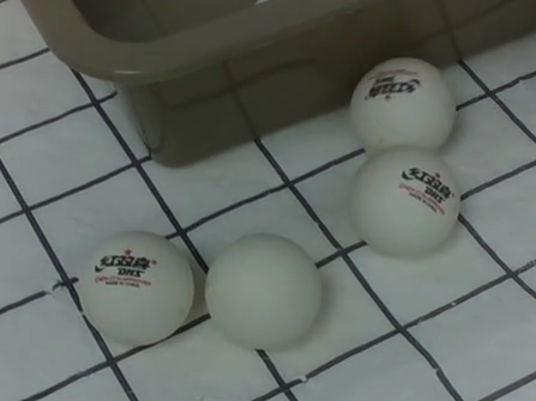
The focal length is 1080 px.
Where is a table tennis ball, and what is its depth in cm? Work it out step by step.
Position in the image: (404, 101)
Edges: (350, 106), (453, 102)
Apparent size = √((453 − 350)² + (106 − 102)²) = 103 px
Actual size ≈ 3.9 cm
Depth = focal length × actual size / apparent size = 1080 × 3.9 / 103 = 40.9 cm
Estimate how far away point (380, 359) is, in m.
0.38
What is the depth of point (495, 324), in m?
0.38
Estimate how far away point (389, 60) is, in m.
0.42
